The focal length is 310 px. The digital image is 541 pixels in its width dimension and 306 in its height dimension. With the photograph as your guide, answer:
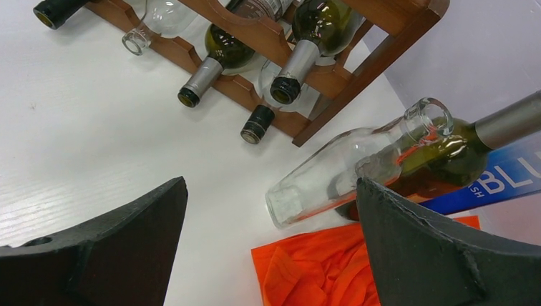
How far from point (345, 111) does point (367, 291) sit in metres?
0.289

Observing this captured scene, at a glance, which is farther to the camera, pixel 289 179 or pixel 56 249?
pixel 289 179

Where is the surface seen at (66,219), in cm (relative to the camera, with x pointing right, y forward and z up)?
(-21.6, 32.8, -7.1)

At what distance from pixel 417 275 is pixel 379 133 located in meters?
0.166

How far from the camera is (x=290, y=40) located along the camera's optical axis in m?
0.349

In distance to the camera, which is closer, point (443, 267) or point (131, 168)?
point (443, 267)

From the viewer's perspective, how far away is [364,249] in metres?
0.389

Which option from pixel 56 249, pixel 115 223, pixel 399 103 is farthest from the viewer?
pixel 399 103

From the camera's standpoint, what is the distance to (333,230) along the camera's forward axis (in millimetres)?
419

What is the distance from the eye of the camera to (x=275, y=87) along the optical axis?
308mm

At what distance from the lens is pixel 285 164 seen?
44.6 cm

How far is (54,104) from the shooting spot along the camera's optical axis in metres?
0.368

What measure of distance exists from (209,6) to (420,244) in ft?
1.073

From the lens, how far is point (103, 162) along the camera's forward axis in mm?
362

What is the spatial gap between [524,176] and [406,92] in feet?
1.070

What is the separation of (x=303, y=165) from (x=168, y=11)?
0.936ft

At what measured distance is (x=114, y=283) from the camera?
0.273 ft

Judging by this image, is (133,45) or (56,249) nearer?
(56,249)

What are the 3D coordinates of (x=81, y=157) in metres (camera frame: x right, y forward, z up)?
(-0.217, 0.356, -0.005)

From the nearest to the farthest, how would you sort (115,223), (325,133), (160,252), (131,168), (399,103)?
1. (115,223)
2. (160,252)
3. (131,168)
4. (325,133)
5. (399,103)

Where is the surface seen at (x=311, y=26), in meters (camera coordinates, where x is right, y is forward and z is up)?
(0.045, 0.332, 0.137)

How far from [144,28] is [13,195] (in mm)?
245

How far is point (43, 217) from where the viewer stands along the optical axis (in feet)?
1.058
